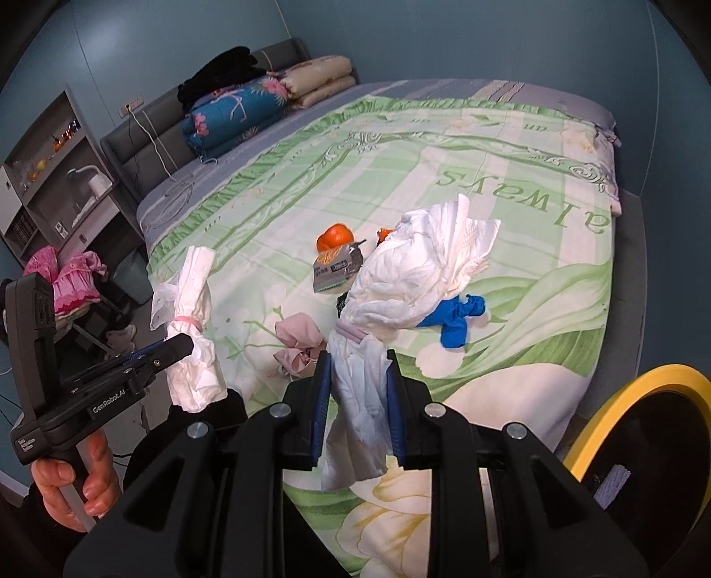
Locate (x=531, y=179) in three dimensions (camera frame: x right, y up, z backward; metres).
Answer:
(0.324, 0.203, -0.404)

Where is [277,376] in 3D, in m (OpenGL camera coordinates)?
(-0.096, -0.106, -0.308)

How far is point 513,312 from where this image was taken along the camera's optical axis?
10.85 inches

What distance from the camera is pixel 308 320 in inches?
12.24

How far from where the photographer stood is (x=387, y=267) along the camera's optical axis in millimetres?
117

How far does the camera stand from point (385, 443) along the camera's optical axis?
97mm

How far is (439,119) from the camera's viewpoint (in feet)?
2.252

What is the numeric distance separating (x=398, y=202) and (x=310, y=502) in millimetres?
473

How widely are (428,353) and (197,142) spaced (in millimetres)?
1626

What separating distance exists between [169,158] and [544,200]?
2071 millimetres

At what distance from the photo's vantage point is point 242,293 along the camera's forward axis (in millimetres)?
435

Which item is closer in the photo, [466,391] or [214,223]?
[466,391]

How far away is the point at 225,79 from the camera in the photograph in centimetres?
111.5

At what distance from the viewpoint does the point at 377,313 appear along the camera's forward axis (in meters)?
0.117

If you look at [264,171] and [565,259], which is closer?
[565,259]

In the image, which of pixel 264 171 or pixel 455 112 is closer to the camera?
pixel 455 112

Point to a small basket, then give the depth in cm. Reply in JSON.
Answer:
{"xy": [133, 276], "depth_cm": 127.1}

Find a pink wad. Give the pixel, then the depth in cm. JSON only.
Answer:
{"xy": [296, 343], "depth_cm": 29.7}

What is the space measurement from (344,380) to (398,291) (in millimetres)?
44
